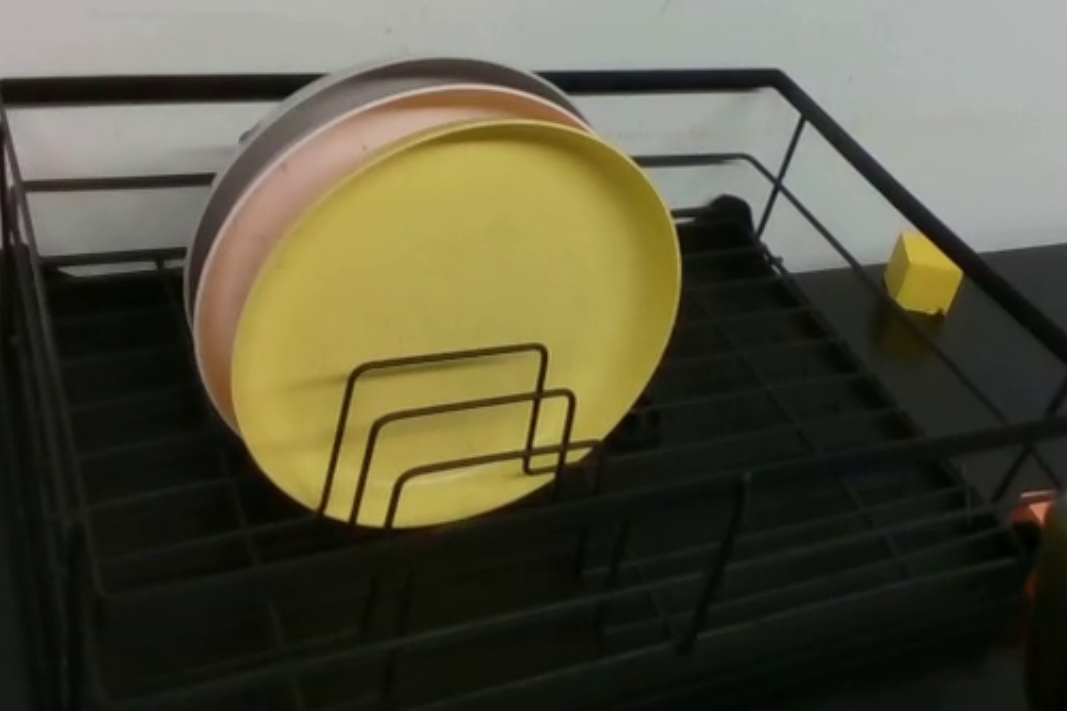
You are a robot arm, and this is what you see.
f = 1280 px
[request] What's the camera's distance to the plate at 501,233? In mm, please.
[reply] Approximately 565 mm.
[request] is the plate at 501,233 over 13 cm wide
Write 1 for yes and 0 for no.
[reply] 1
